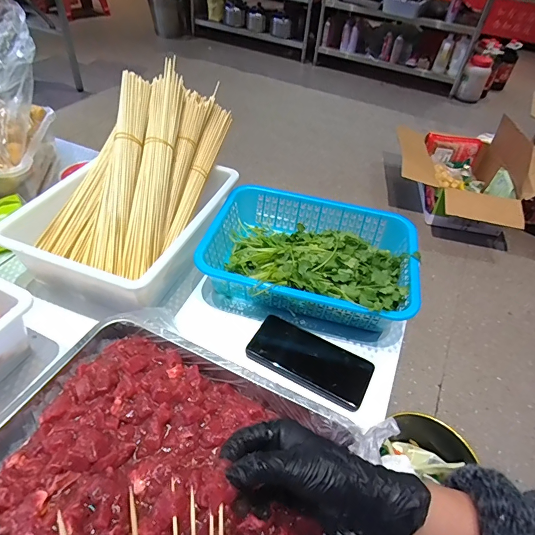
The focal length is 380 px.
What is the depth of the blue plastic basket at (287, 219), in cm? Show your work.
Edge pixels: (194, 251), (421, 296)
True size across the view ≈ 36.3 cm
Size in pixels = √((421 − 194)² + (296 − 251)²) = 231 px
Depth = focal length × true size / size in pixels = 380 × 36.3 / 231 = 59.7 cm
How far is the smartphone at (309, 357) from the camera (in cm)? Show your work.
Edge pixels: (254, 335), (366, 391)
True size across the view ≈ 16.7 cm
Size in pixels = √((366 − 254)² + (391 − 335)²) = 125 px
Depth = focal length × true size / size in pixels = 380 × 16.7 / 125 = 50.8 cm
